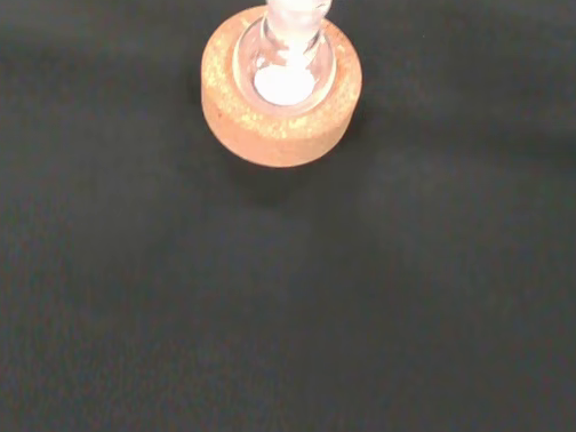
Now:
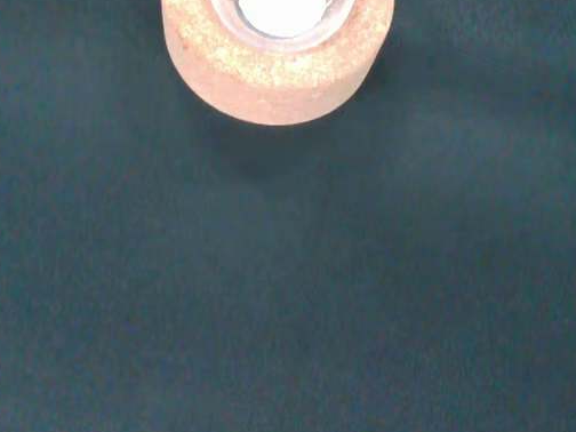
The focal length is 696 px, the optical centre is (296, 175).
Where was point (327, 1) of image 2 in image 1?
[315, 80]
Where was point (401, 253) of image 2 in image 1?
[376, 252]
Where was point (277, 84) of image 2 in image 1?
[283, 137]
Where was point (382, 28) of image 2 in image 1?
[353, 96]
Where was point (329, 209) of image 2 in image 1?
[324, 224]
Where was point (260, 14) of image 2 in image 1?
[270, 91]
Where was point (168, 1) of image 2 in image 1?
[208, 86]
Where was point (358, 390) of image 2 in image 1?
[349, 347]
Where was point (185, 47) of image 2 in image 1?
[220, 115]
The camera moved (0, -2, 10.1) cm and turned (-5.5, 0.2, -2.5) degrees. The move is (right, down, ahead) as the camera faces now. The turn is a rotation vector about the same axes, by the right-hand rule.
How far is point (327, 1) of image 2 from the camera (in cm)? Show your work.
Match in image 1: (315, 80)
Lens distortion: small
With the camera's turn undone = (315, 80) rotated by (5.5, -0.2, 2.5) degrees = (319, 12)
Parallax in y = 12 - 1 = 11 px
Pixels from centre = 12 - 175 = -163 px
Depth = (focal length × move down - pixels from centre × move ahead) / parallax = (696 × (-2) - (-163) × 10.1) / 11 = (-1392 - (-1646.3)) / 11 = 254.3 / 11 = 23.1 cm
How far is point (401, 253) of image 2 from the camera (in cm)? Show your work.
Match in image 1: (376, 252)
Lens distortion: small
With the camera's turn undone = (376, 252) rotated by (5.5, -0.2, 2.5) degrees = (371, 188)
Parallax in y = 188 - 253 = -65 px
Pixels from centre = 188 - 175 = 13 px
Depth = (focal length × move down - pixels from centre × move ahead) / parallax = (696 × (-2) - 13 × 10.1) / (-65) = (-1392 - 131.3) / (-65) = -1523.3 / (-65) = 23.4 cm
